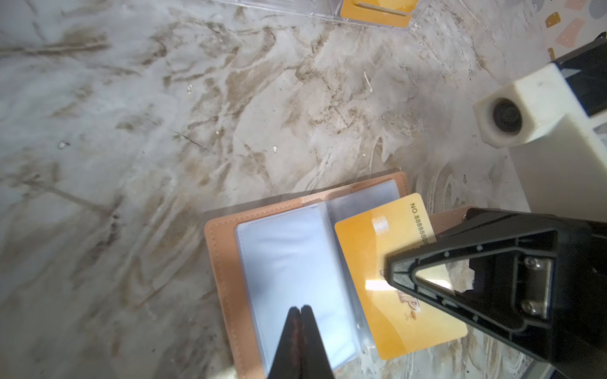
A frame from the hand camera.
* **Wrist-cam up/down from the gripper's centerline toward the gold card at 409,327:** down
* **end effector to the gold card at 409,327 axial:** 2 cm
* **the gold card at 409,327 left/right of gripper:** right
